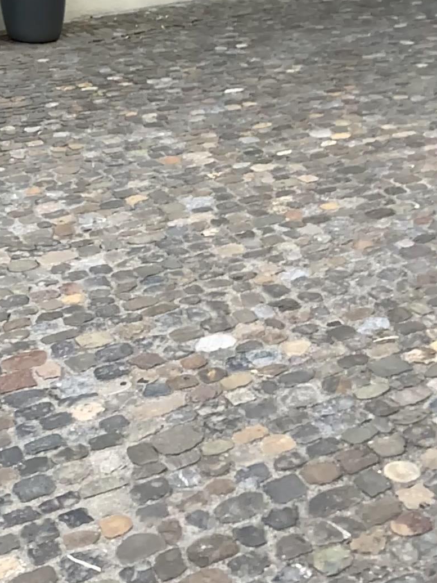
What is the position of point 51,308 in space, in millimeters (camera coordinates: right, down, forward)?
(-580, 58, 3123)

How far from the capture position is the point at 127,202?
3.95 metres

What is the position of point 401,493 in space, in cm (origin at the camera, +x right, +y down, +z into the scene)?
(46, 51, 224)

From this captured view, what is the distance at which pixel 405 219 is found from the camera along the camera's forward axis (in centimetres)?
380

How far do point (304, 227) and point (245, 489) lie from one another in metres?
1.66

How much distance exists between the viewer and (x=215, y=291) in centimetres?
322

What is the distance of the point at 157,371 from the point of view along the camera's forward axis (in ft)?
9.05

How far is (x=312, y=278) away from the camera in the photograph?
10.8 ft

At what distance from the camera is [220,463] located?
237cm

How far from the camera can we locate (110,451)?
95.3 inches

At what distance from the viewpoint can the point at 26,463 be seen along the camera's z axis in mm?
2379

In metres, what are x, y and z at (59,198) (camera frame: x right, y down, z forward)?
(-0.70, -0.41, 3.97)

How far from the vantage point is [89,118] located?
4.94 meters
